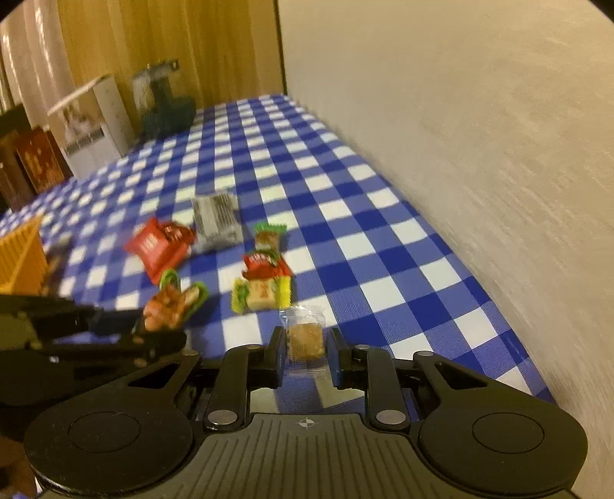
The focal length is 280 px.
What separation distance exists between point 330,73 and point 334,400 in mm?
427

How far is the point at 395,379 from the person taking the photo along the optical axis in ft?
0.239

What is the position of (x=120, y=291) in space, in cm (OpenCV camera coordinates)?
(-18.3, 2.4, 24.1)

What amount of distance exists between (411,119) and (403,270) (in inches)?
5.74

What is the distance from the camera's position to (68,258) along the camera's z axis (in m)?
0.290

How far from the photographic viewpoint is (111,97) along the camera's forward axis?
430mm

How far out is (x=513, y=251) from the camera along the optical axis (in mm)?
167

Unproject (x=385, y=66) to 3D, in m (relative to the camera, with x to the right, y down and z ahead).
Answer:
(0.083, -0.207, 0.238)

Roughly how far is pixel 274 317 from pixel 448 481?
0.589ft

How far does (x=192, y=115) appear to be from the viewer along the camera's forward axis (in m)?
0.513

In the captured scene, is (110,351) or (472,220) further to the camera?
(472,220)

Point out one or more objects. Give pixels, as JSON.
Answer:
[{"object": "clear-wrapped sweet", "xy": [305, 340]}, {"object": "orange basket", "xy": [21, 257]}]

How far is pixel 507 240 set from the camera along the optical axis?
0.171 metres

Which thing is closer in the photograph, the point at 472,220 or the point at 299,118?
the point at 472,220

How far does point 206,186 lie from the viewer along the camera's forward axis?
0.350 m

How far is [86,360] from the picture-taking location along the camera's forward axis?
98 mm

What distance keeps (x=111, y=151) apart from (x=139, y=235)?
36.9 cm

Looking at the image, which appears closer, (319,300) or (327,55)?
(319,300)
